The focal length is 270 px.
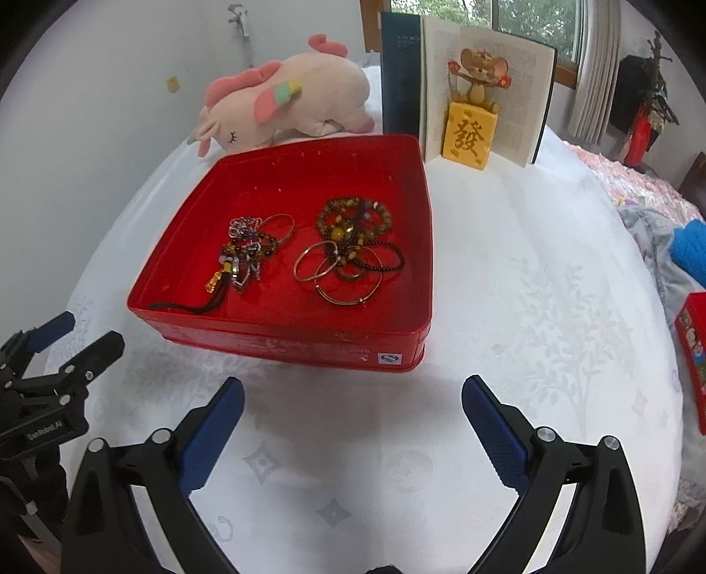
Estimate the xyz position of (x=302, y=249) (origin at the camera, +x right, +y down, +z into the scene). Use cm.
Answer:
(-5.0, -5.2, 26.6)

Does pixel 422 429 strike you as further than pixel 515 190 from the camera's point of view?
No

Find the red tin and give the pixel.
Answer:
(412, 247)

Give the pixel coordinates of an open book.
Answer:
[512,92]

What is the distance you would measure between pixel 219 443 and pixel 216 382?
13.9cm

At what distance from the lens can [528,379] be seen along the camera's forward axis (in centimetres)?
17.0

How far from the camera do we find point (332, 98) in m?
0.329

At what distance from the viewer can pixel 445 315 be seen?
209mm

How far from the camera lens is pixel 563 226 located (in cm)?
24.4

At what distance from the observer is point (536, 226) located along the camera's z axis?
0.248 meters

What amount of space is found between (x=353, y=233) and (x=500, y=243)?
0.149m

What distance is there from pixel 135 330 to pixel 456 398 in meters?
0.340

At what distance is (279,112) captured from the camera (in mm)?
329

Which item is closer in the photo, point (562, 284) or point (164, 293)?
point (562, 284)

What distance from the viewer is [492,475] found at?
0.140 metres

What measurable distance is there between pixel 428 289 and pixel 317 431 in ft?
0.402

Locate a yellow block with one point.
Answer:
(468, 134)

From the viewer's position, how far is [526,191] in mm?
282

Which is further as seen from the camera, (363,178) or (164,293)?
(363,178)

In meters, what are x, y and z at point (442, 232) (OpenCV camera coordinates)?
(0.090, -0.069, 0.256)

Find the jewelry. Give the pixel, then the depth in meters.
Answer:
(348, 247), 0.243 meters
